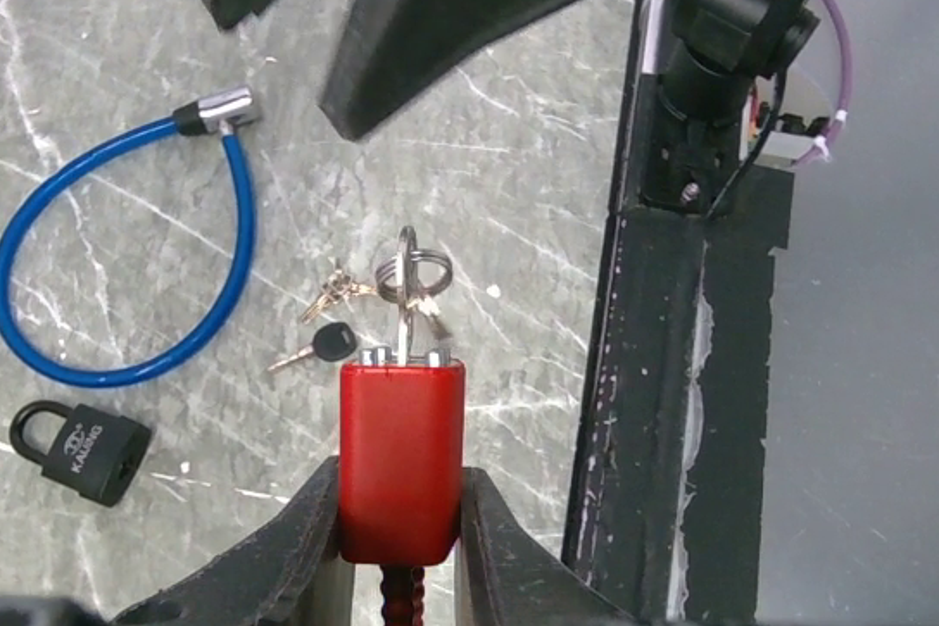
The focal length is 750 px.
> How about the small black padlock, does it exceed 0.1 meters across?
no
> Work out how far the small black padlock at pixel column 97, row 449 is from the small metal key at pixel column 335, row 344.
0.168 meters
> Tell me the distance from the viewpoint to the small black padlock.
0.472 meters
